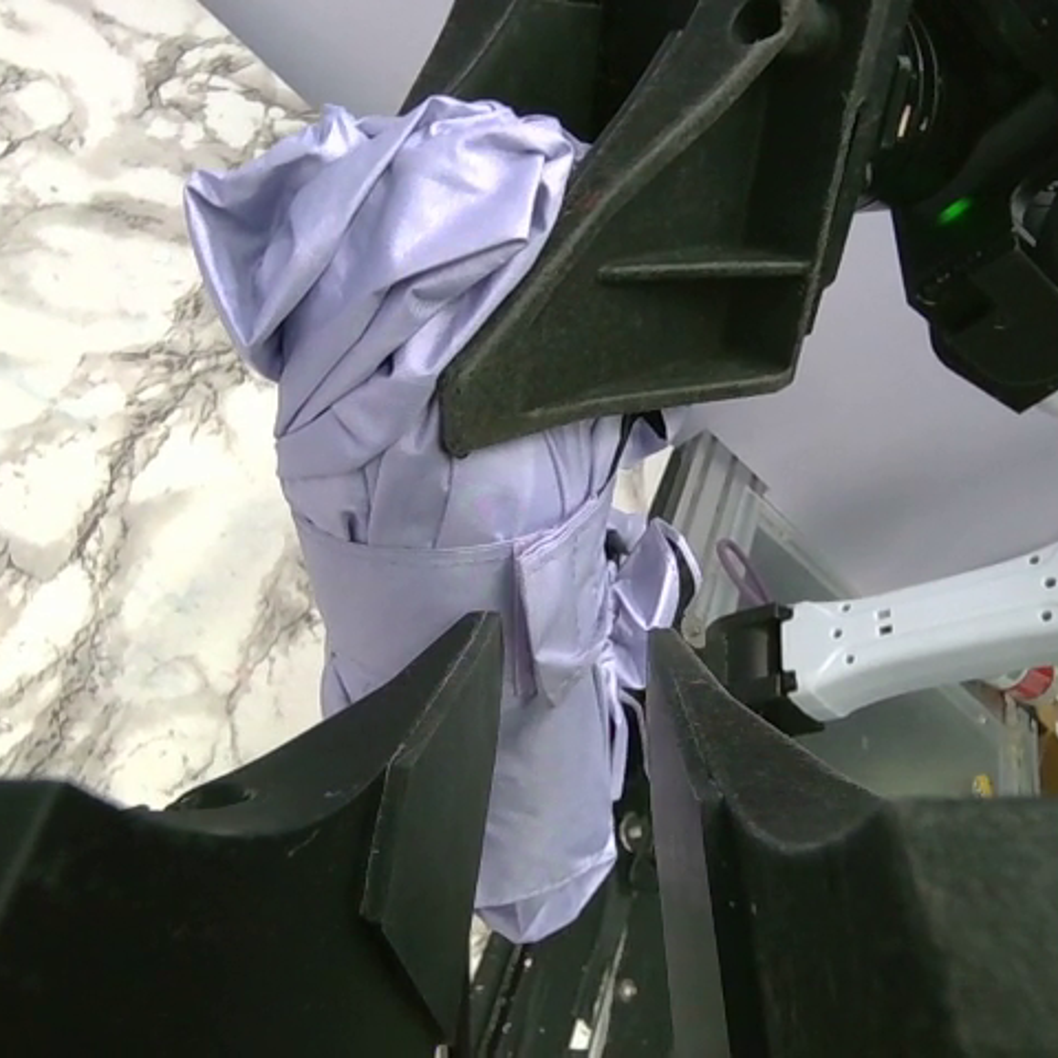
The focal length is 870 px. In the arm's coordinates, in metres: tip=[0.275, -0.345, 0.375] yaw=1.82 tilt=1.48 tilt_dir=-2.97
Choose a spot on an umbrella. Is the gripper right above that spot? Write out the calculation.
Umbrella: pixel (355, 252)
Going straight down, the gripper lands at: (545, 659)
Error right in the picture ≈ -0.057 m
Error up in the picture ≈ 0.032 m
Picture right, in the arm's axes = (cos(yaw), sin(yaw)) = (cos(1.82), sin(1.82)) = (-0.247, 0.969)
Picture up, in the arm's axes = (-sin(yaw), cos(yaw)) = (-0.969, -0.247)
Move = error right * picture right + error up * picture up = -0.057 * (-0.247, 0.969) + 0.032 * (-0.969, -0.247) = (-0.017, -0.063) m
Target = tip + move = (0.275, -0.345) + (-0.017, -0.063) = (0.258, -0.408) m
Distance to move = sqrt((-0.017)^2 + (-0.063)^2) = 0.065 m
Lined up (within 0.02 m)? 0.065 >= 0.02, so no
